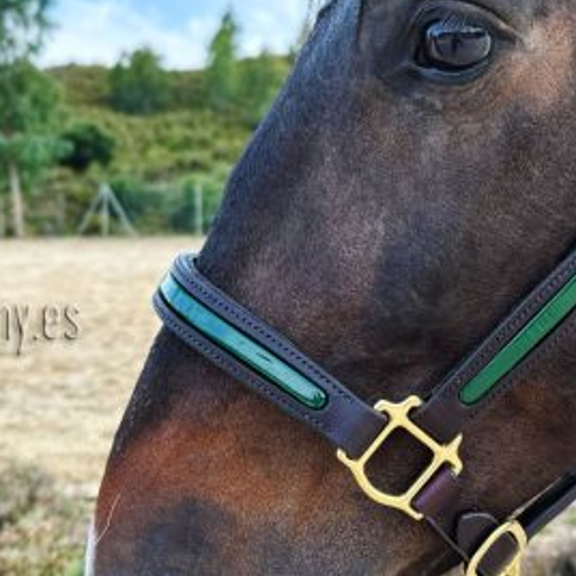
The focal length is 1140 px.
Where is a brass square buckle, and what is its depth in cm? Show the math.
Pixel: (422, 437)
Endpoints: (377, 504), (422, 402)
Apparent span = sqrt((422 - 377)^2 + (504 - 402)^2) = 111 px
True span ≈ 5.9 cm
Depth = focal length * true span / apparent span = 1140 * 5.9 / 111 = 60.6 cm
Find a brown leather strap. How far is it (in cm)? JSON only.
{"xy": [450, 390], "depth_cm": 61.1}
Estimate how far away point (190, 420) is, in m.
0.623
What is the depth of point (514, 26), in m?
0.597
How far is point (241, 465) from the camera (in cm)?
61.8
